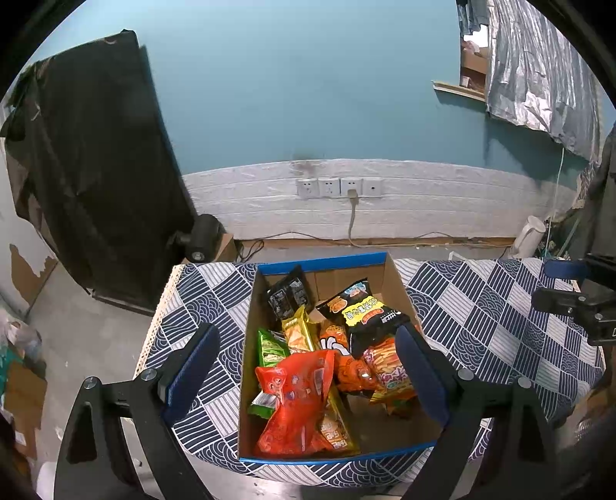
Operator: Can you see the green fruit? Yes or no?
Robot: no
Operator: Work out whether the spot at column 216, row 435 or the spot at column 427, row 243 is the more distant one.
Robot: The spot at column 427, row 243 is further away.
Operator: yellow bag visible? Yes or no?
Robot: yes
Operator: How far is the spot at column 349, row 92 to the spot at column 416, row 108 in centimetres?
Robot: About 23.7 centimetres apart.
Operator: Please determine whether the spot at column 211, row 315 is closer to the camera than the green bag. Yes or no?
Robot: no
